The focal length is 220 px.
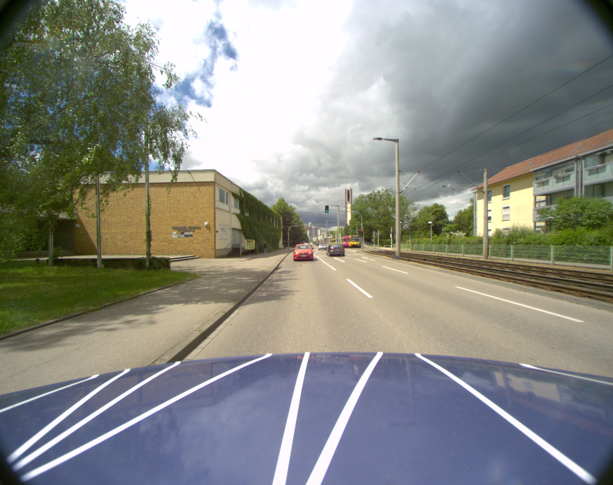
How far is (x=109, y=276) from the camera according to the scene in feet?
31.0

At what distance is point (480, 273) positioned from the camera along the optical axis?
11.0 metres

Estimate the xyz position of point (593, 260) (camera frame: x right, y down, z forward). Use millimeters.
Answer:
(16117, 898, 12150)

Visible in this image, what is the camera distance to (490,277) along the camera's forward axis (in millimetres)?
9250

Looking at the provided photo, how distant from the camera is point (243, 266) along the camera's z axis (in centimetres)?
1459

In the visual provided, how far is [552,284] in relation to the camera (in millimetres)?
8161

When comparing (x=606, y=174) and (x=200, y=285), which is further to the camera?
(x=606, y=174)

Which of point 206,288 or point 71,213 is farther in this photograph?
point 206,288

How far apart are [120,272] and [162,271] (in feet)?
5.88

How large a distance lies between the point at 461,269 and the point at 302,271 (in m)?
9.41

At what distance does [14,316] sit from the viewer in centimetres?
428

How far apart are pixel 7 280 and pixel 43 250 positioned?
372cm

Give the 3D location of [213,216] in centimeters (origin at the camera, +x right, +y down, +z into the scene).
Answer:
(-870, -264, 1997)

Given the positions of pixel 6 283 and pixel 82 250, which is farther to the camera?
pixel 82 250

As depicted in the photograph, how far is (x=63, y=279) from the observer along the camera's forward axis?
28.5 ft

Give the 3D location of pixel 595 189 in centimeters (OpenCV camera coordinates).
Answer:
(2408, -466, 1804)

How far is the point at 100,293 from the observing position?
250 inches

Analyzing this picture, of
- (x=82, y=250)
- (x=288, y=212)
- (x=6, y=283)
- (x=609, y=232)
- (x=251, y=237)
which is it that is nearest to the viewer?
(x=6, y=283)

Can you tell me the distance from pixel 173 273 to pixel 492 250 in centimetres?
2168

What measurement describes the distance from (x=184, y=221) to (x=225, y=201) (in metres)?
4.41

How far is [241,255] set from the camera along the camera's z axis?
22.8 meters

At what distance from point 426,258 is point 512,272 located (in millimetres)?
9124

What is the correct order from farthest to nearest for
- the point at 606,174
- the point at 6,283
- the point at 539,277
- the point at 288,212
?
the point at 288,212 > the point at 606,174 > the point at 539,277 > the point at 6,283
